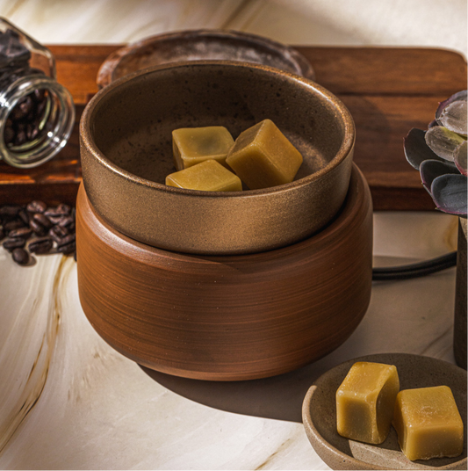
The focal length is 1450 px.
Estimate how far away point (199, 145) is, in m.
0.67
